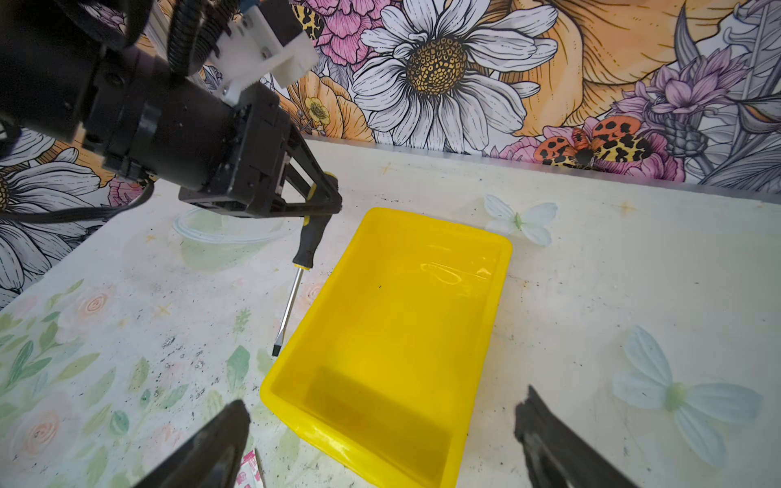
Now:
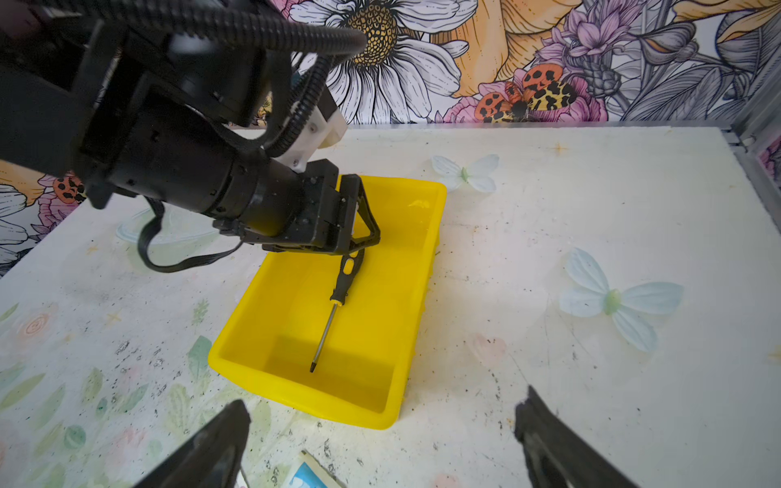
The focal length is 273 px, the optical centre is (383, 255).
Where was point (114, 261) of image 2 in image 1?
[169, 253]
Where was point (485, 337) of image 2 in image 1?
hidden
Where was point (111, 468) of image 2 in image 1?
[148, 462]
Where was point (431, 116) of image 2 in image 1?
[487, 150]
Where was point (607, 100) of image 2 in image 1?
[687, 161]
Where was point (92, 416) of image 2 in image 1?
[136, 406]
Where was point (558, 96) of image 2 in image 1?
[630, 150]
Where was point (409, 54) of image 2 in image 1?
[475, 89]
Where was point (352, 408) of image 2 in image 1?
[390, 474]
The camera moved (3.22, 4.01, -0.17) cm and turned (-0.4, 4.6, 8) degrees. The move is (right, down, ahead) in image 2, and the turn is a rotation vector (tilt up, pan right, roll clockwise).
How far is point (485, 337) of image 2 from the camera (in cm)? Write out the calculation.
In image 1: hidden, so can't triangulate
Depth: about 28.3 cm
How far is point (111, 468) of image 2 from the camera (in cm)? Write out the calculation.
In image 1: (148, 462)
Lens distortion: small, but non-square pixels can throw off triangulation
Depth: about 27.7 cm
